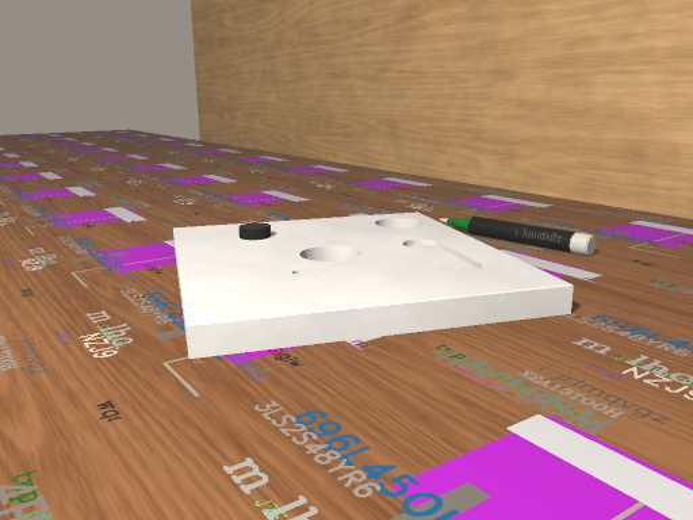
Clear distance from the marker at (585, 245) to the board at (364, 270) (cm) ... 1.9 centimeters
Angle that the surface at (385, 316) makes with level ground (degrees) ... 90 deg
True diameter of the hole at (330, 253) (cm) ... 3.4 centimeters
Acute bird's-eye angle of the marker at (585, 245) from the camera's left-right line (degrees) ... 46 deg
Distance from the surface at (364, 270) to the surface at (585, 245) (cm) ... 15.6 centimeters
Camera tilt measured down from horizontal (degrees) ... 15 deg
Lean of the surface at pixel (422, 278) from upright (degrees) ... 90 deg
